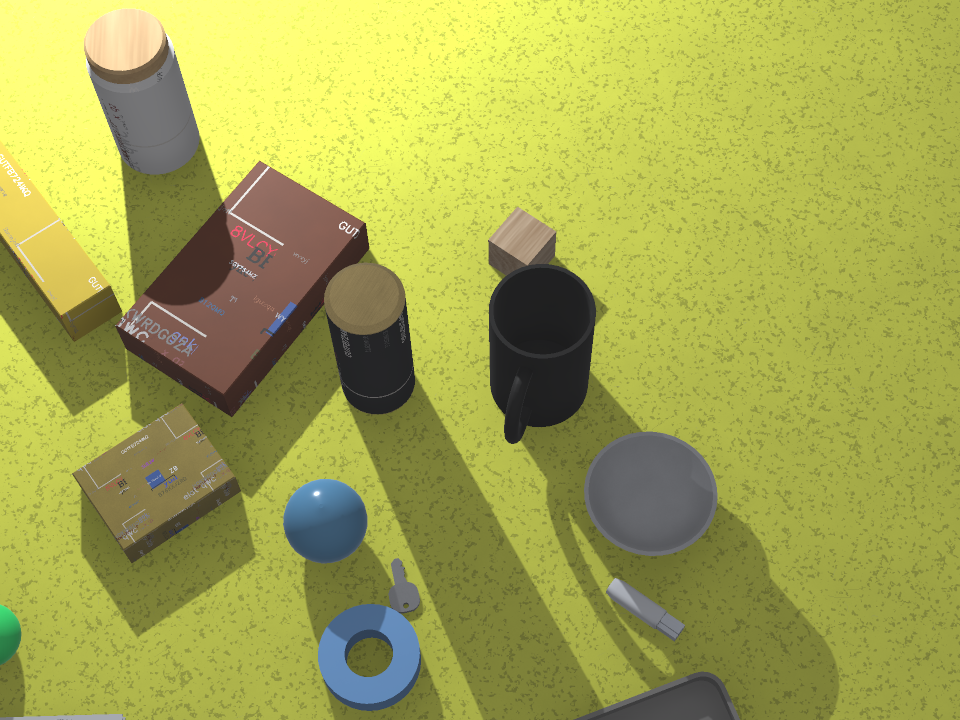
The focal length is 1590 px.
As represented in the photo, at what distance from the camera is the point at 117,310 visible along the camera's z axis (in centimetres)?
117.3

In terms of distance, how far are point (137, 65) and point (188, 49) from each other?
0.573 ft

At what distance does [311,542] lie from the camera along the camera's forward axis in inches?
41.30

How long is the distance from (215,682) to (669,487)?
0.34 meters

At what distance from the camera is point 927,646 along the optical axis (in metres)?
1.06

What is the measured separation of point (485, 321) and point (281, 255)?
157 mm

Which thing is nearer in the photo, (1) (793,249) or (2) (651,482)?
(2) (651,482)

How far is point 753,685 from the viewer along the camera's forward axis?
104.9cm

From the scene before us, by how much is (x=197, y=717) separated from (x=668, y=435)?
0.37m

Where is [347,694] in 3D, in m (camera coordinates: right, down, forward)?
(-0.086, 0.217, 1.031)

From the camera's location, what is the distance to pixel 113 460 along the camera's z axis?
1096mm

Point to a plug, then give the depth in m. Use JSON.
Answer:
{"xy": [644, 608], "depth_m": 1.060}

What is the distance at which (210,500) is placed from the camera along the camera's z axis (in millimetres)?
1094

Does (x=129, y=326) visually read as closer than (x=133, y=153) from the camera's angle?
Yes

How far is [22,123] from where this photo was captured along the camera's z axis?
4.118 ft

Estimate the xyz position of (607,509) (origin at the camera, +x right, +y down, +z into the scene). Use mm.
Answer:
(88, 103, 1098)

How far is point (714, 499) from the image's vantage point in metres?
1.08

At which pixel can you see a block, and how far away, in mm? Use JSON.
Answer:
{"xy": [521, 243], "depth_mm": 1159}

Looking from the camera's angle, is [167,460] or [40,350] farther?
[40,350]
